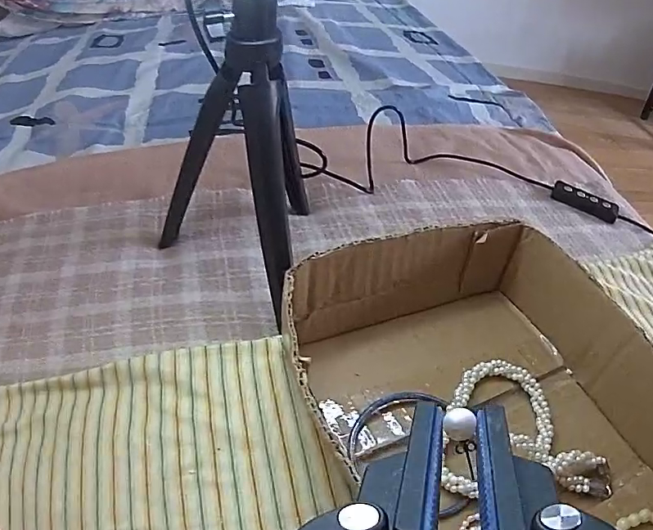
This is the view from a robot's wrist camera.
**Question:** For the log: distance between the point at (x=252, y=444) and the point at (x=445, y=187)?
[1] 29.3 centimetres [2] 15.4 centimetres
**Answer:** 1

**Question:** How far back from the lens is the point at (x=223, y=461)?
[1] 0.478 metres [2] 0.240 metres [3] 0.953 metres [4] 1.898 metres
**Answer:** 2

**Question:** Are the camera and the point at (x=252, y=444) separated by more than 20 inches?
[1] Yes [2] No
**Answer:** 2

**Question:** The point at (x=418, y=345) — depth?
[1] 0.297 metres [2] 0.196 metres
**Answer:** 1

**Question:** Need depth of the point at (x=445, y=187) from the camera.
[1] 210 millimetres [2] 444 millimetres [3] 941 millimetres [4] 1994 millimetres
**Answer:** 2

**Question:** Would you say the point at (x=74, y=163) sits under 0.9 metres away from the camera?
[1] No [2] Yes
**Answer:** 2

